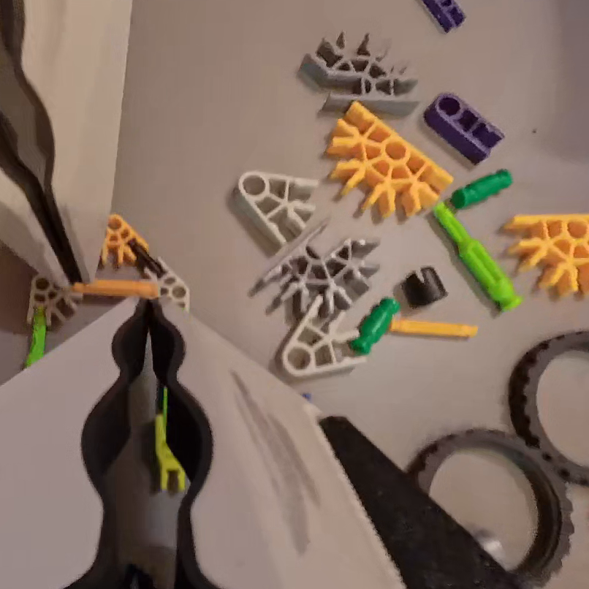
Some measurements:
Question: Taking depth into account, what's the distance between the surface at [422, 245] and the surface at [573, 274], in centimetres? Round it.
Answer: Straight line: 4 cm.

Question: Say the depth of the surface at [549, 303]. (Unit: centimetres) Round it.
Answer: About 20 cm from the camera.

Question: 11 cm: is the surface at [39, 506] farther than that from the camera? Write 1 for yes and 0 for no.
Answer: 0

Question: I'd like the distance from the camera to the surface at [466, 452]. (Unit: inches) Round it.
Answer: Maybe 7 in.

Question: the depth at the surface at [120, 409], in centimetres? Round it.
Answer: 10 cm, roughly.

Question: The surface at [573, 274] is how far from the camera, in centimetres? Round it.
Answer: That's 20 cm.

